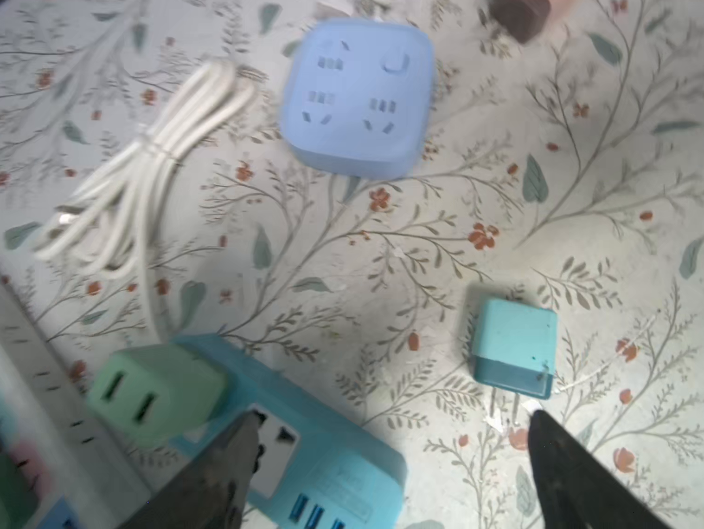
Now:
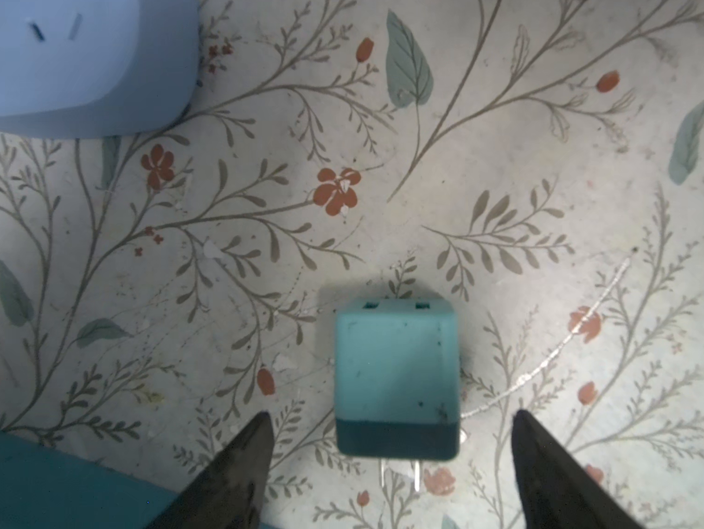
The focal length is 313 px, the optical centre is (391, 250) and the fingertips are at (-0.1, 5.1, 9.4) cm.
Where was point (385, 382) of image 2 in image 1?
[513, 340]
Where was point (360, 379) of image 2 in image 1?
[499, 335]
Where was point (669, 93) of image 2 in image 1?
[680, 229]
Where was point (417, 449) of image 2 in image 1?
[527, 386]
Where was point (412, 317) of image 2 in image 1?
[533, 308]
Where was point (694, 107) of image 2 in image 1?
[694, 240]
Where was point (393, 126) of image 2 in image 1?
[522, 210]
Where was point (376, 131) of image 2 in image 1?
[512, 210]
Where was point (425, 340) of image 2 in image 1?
[539, 322]
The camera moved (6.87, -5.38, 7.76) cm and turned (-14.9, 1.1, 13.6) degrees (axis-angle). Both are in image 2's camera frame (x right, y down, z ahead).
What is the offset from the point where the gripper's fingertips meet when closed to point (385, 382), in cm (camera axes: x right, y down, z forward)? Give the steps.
Same point in image 1: (513, 340)
Lens distortion: small
With the camera's turn undone = (513, 340) rotated by (14.9, -1.1, -13.6) degrees = (511, 228)
Disparity in y = 228 - 382 = -154 px
Pixels from centre = 228 - 250 = -22 px
Depth = (focal length * move down - pixels from centre * move ahead) / disparity = (313 * (-5.38) - (-22) * 7.76) / (-154) = (-1683.94 - (-170.72)) / (-154) = -1513.22 / (-154) = 9.8 cm
Right of the camera ≈ -0.2 cm
Down from the camera ≈ 3.8 cm
From the fingertips = (right, down, depth) - fingertips = (-0.2, 3.8, 9.8) - (-0.1, 5.1, 9.4) = (-0.1, -1.3, 0.4) cm
Would closing now pinch that exact spot? maybe
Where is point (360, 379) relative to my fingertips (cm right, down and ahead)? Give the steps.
Same point in image 1: (499, 335)
Lens distortion: small
With the camera's turn undone = (499, 335) rotated by (14.9, -1.1, -13.6) degrees = (497, 226)
Disparity in y = 226 - 379 = -153 px
Pixels from centre = 226 - 250 = -24 px
Depth = (focal length * move down - pixels from centre * move ahead) / disparity = (313 * (-5.38) - (-24) * 7.76) / (-153) = (-1683.94 - (-186.24)) / (-153) = -1497.7 / (-153) = 9.8 cm
Right of the camera ≈ -1.0 cm
Down from the camera ≈ 3.7 cm
From the fingertips = (right, down, depth) - fingertips = (-1.0, 3.7, 9.8) - (-0.1, 5.1, 9.4) = (-0.9, -1.4, 0.4) cm
Would closing now pinch that exact spot? maybe
